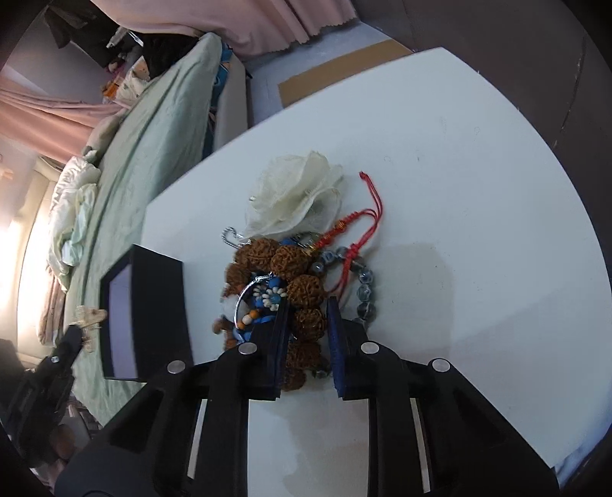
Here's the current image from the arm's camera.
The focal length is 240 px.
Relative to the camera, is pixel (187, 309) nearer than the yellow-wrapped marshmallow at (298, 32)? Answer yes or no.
I don't see the yellow-wrapped marshmallow anywhere in the frame.

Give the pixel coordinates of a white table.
(477, 190)

